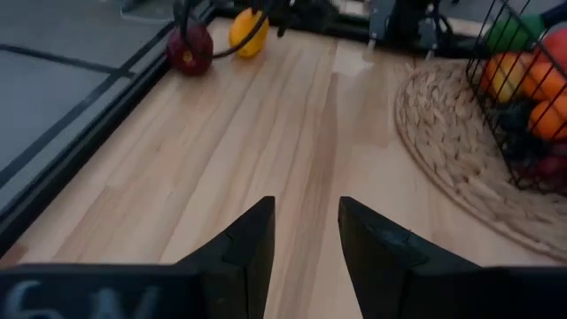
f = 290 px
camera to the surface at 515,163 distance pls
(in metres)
0.336m
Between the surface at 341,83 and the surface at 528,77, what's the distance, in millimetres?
231mm
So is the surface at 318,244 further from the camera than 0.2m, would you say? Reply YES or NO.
YES
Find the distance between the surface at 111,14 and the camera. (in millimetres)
2292mm
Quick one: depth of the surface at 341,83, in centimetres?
45.5cm
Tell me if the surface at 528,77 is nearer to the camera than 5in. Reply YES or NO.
NO
